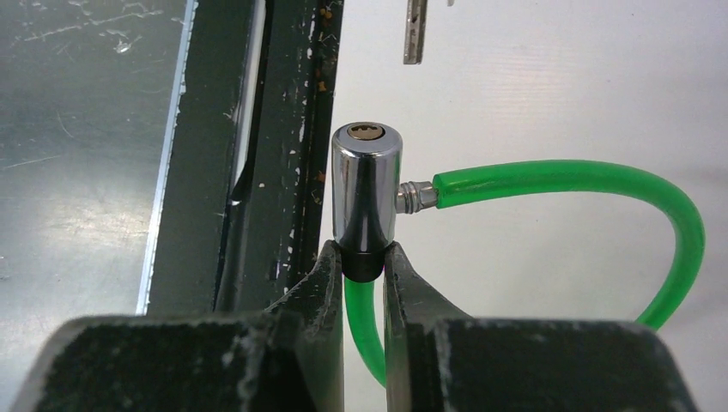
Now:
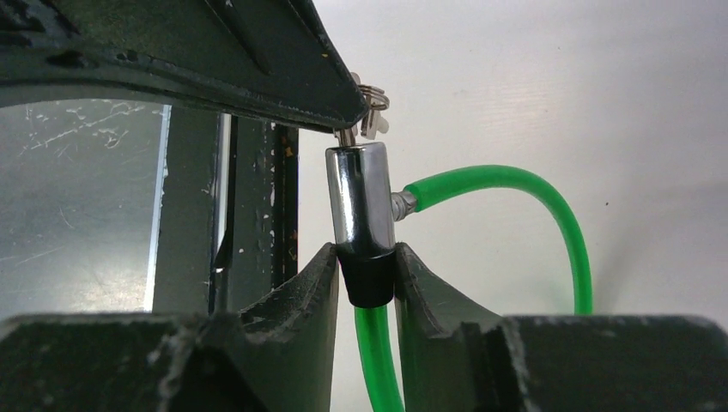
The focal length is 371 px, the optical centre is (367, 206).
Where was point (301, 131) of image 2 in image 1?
[340, 65]
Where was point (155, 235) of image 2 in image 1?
[166, 157]
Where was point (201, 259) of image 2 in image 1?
[216, 189]
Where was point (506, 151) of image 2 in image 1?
[561, 118]
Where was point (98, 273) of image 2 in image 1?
[99, 189]
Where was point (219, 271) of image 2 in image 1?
[235, 204]
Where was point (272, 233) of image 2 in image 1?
[298, 171]
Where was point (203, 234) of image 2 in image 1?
[221, 162]
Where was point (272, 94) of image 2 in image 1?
moved
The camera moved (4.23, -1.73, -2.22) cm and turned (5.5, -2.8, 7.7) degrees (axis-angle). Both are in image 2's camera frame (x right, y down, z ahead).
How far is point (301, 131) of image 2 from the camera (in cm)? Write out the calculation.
Match in image 1: (340, 65)
Lens distortion: small
Without the rotation = (340, 65) rotated by (-5.5, 2.8, -7.7) degrees = (343, 108)
Disparity in x = 343 − 301 = 42 px
Pixels from centre = 343 − 367 = -24 px
Depth = (focal length × move right − pixels from centre × move ahead) ÷ disparity = (371 × 4.23 − (-24) × (-2.22)) ÷ 42 = (1569.33 − 53.28) ÷ 42 = 1516.05 ÷ 42 = 36.1 cm
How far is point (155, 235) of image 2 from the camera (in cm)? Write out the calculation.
Match in image 1: (166, 157)
Lens distortion: small
Without the rotation = (166, 157) rotated by (-5.5, 2.8, -7.7) degrees = (187, 219)
Disparity in x = 187 − 155 = 32 px
Pixels from centre = 187 − 367 = -180 px
Depth = (focal length × move right − pixels from centre × move ahead) ÷ disparity = (371 × 4.23 − (-180) × (-2.22)) ÷ 32 = (1569.33 − 399.6) ÷ 32 = 1169.73 ÷ 32 = 36.6 cm
